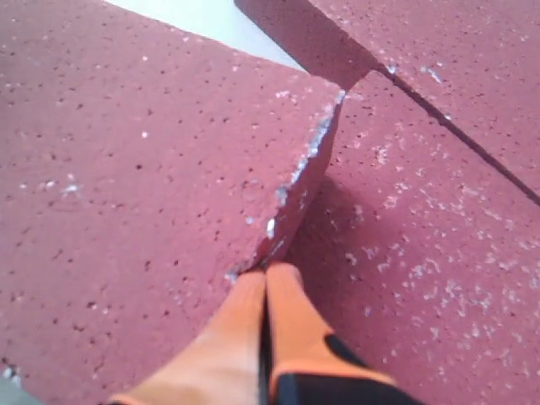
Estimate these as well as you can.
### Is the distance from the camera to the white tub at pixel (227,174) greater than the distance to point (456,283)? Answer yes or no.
I don't see any white tub in this image.

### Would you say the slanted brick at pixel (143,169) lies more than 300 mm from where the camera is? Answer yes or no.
No.

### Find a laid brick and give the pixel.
(406,254)

